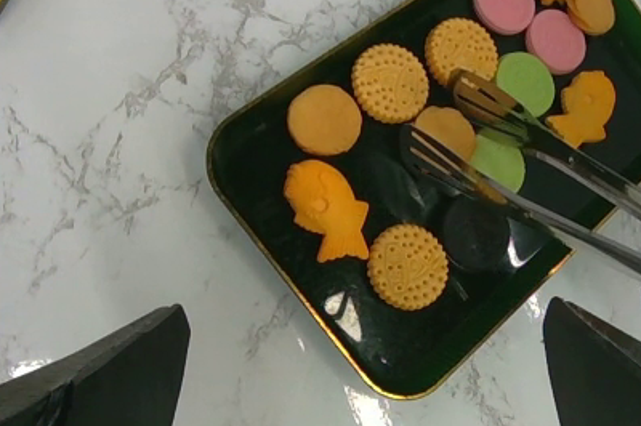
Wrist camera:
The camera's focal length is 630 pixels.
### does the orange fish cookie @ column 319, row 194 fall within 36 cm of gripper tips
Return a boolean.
True

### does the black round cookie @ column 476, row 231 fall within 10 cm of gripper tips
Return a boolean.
False

